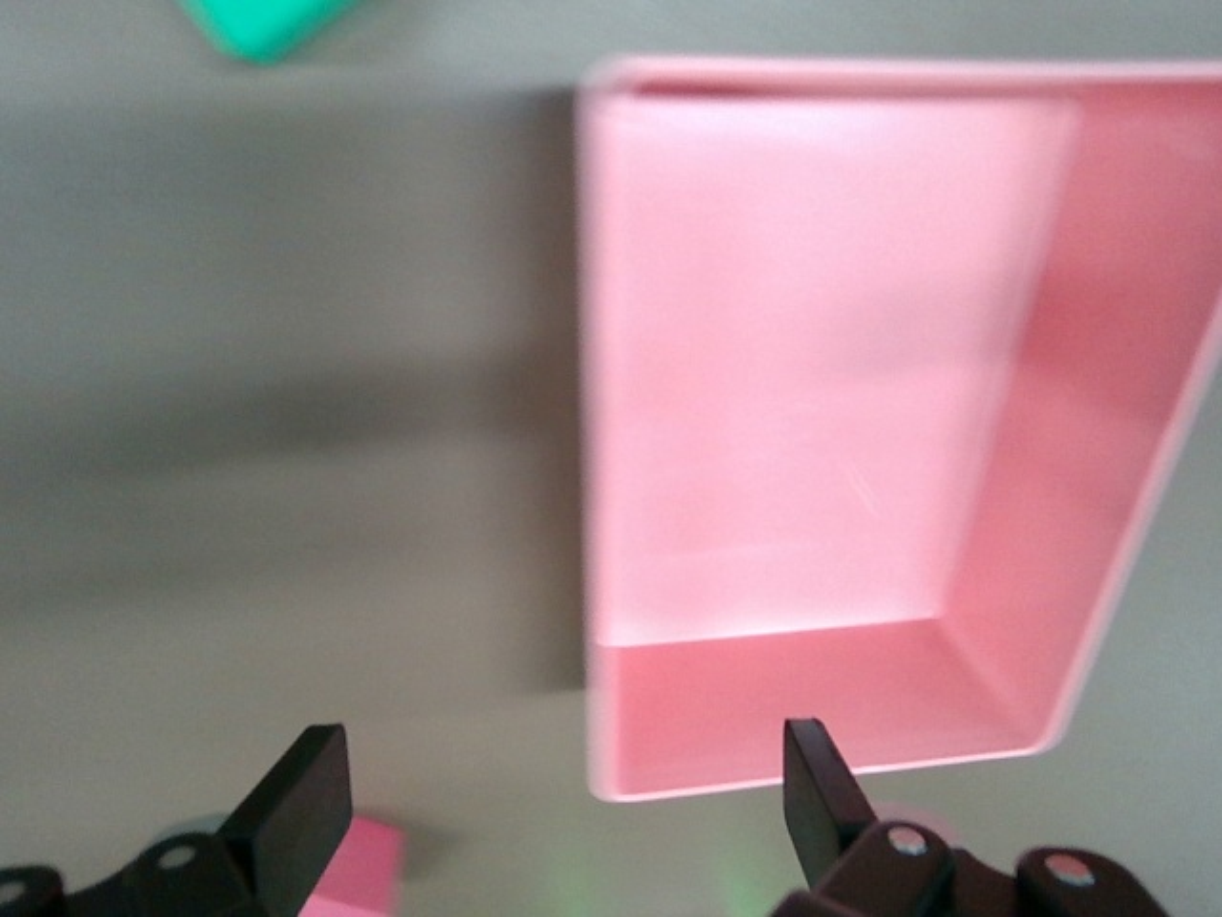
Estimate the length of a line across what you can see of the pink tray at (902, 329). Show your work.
Actual span ≈ 24.5 cm
Edge pixels: (587, 428), (1186, 428)
Span in pixels = 1186 − 587 = 599 px
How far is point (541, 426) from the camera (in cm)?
37.0
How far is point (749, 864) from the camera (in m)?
0.57
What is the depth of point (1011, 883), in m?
0.10
